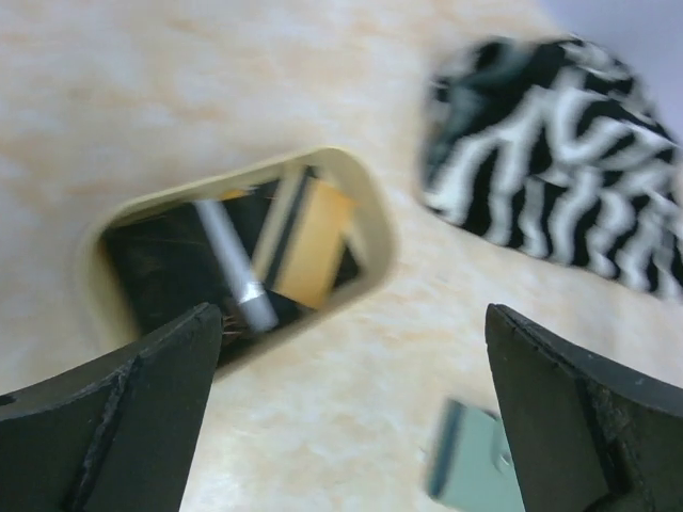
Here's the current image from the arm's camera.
What is the depth value of the spot at (424, 252)? It's 384 millimeters away.
Let me check the distance from the spot at (287, 277) to the spot at (241, 106). Roughly 121 millimeters.
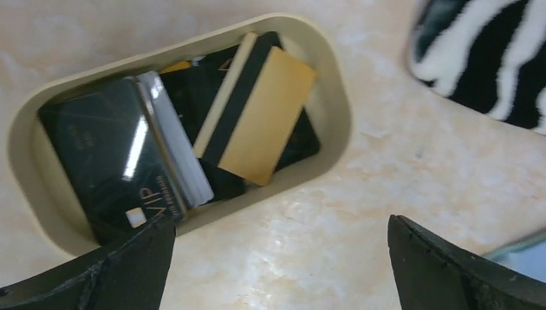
What is the depth value of the spot at (113, 1)? It's 230 millimeters away.
Let me check the distance from the spot at (497, 201) to the spot at (378, 216). Roughly 123 millimeters.
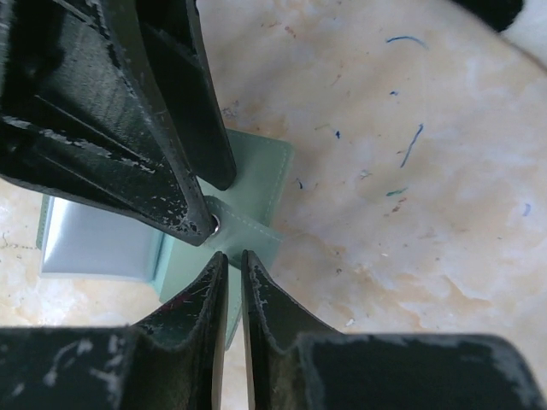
What is the depth value of the spot at (174, 207)? It's 133 millimeters away.
Let me check the distance from the spot at (174, 207) to the spot at (352, 292). Roughly 124 millimeters.
